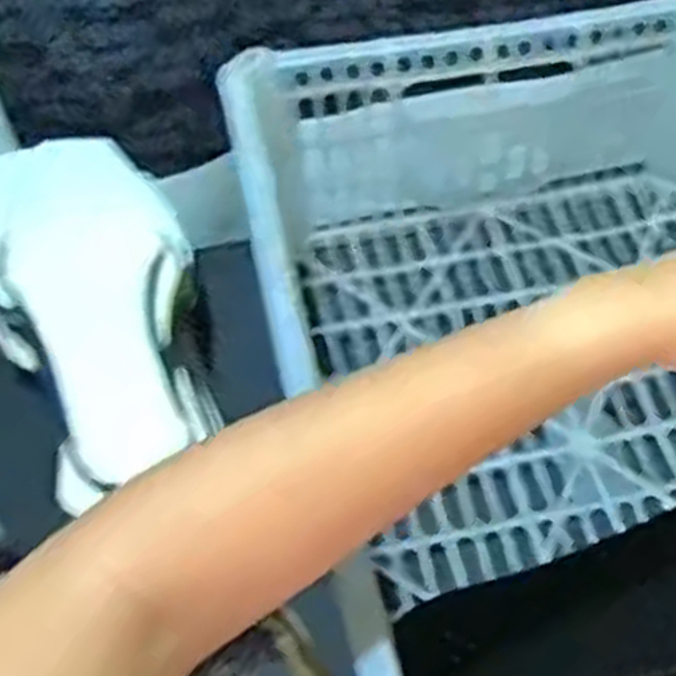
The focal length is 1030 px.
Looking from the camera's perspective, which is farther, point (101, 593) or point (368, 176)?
point (368, 176)

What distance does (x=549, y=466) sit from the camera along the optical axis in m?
0.579

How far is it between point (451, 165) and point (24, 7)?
307 millimetres

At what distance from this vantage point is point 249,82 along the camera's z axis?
62.0 cm

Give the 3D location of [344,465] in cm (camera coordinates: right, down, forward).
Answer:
(0.3, 4.1, 33.3)

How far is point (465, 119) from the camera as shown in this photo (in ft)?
2.170

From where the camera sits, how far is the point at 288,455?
13.01 inches

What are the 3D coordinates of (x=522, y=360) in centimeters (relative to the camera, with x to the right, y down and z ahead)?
(6.4, 0.8, 34.8)

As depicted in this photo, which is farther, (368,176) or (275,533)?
(368,176)

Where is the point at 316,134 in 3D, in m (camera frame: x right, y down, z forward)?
(-0.010, -0.122, 0.652)

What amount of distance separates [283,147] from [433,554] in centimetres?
26.7

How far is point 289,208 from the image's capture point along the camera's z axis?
67.7 cm

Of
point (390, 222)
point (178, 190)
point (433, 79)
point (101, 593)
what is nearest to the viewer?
point (101, 593)

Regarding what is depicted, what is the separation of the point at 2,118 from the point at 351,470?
57.0cm

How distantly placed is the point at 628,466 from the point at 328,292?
226 millimetres

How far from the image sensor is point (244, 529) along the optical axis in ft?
1.061

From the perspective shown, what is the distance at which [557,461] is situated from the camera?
0.579 m

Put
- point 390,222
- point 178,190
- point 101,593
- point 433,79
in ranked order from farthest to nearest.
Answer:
point 178,190
point 390,222
point 433,79
point 101,593

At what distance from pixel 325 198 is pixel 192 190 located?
16.9cm

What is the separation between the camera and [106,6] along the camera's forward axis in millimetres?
754

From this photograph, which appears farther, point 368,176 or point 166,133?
point 166,133

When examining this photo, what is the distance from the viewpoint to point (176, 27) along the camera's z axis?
774 mm

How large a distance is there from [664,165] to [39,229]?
41.2cm
